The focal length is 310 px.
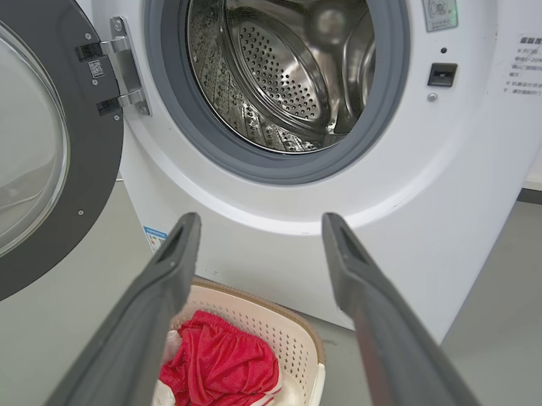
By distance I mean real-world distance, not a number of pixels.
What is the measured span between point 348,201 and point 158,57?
33.7 cm

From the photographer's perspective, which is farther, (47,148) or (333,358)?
(333,358)

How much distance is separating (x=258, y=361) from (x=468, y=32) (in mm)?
507

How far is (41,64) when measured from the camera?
364 millimetres

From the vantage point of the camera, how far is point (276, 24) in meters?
0.71

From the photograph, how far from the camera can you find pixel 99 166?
1.528ft

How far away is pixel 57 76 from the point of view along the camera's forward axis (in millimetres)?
382

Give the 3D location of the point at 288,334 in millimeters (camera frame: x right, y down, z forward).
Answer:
(27, 213, 501)

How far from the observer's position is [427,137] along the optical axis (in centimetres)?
35.0

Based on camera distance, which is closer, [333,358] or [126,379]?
[126,379]

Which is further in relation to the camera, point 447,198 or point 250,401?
point 250,401

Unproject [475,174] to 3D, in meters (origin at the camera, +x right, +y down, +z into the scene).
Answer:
(0.215, -0.030, 0.336)

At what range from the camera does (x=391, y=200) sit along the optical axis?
40.6 centimetres

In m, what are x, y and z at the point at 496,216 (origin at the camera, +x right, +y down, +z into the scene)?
(0.250, 0.015, 0.352)

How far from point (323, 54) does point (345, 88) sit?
9.4 centimetres

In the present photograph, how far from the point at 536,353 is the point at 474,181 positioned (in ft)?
1.51

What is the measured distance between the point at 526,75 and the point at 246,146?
0.36m

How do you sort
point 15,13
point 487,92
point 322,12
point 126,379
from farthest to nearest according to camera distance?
point 322,12 → point 15,13 → point 487,92 → point 126,379

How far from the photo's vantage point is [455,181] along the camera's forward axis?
1.141 feet

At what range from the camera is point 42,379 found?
0.56m

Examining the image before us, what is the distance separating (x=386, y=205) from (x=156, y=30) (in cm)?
38.6

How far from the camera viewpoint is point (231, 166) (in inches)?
19.39

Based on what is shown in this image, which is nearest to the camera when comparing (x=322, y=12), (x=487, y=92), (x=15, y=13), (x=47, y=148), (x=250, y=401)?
(x=487, y=92)
